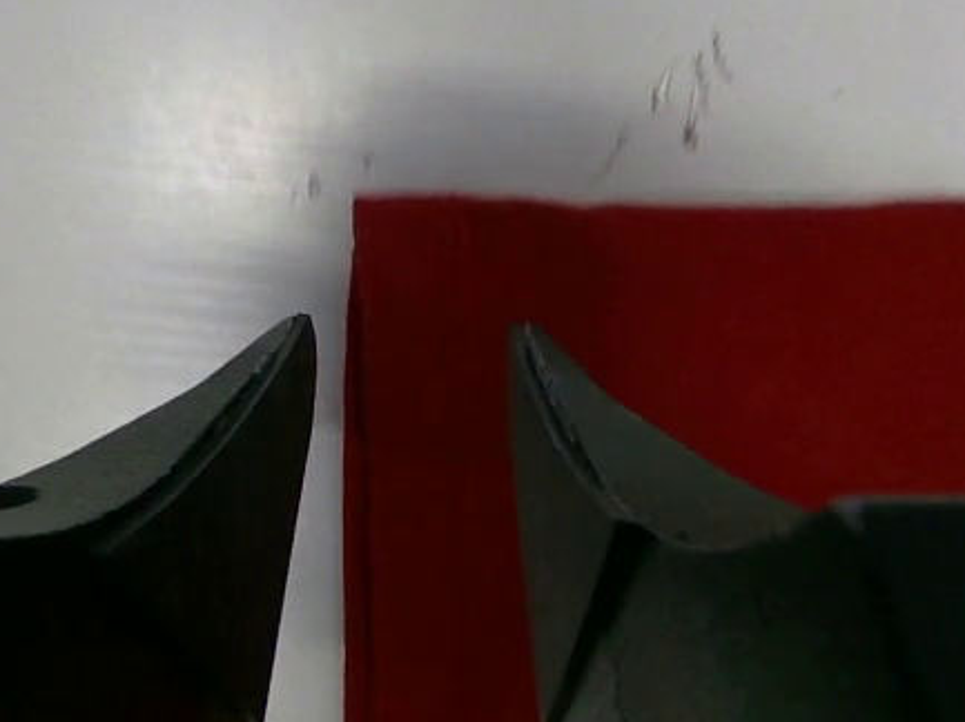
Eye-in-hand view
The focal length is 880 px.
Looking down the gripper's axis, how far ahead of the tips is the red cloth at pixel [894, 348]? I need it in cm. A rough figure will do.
2 cm
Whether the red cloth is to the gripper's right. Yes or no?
Yes
